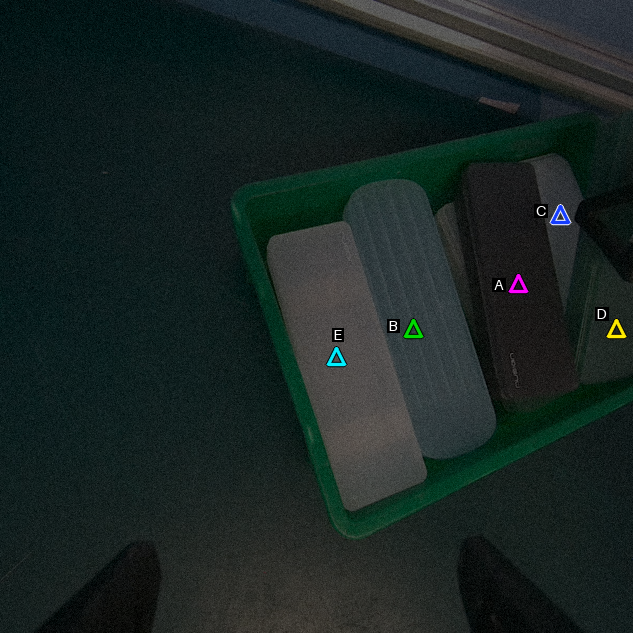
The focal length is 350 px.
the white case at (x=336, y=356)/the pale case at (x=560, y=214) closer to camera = the white case
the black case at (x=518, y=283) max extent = 199 mm
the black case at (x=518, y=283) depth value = 304 mm
